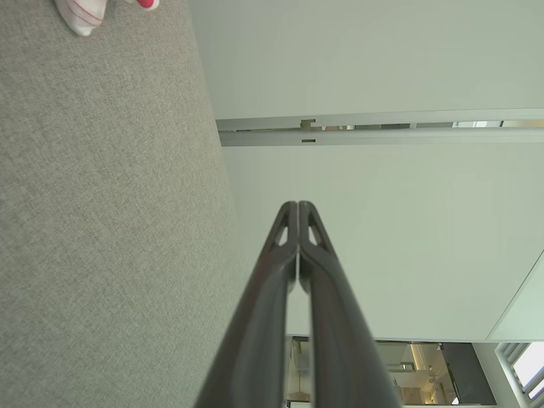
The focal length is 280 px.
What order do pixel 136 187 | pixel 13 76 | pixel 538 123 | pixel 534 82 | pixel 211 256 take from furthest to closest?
pixel 538 123, pixel 534 82, pixel 211 256, pixel 136 187, pixel 13 76

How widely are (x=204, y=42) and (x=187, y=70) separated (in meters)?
0.37

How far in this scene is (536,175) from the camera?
2.240 feet

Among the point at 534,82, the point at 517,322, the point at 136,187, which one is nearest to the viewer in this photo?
the point at 136,187

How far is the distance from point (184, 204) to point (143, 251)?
0.239 ft

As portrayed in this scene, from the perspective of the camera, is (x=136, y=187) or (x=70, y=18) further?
(x=136, y=187)

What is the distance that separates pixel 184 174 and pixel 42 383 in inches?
7.45

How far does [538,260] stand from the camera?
880 millimetres

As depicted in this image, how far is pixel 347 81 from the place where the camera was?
1.977ft

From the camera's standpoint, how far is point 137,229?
21.8 centimetres

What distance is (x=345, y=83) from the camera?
605 millimetres

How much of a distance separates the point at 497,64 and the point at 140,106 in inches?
27.76

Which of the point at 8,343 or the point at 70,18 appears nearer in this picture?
the point at 8,343

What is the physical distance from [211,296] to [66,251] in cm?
20.9

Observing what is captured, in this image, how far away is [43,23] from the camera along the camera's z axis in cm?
14.4

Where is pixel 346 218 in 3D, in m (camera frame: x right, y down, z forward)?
(0.230, 0.043, 0.833)

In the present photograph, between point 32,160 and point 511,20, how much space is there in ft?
2.54

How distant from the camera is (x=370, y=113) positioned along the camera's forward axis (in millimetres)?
637

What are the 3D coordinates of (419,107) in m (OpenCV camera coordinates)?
(0.345, -0.226, 0.614)

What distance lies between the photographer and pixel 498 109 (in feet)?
1.94

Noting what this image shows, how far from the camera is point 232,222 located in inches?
17.25

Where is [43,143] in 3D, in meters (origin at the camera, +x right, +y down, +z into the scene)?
(-0.120, -0.032, 0.148)

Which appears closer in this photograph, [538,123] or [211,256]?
[211,256]
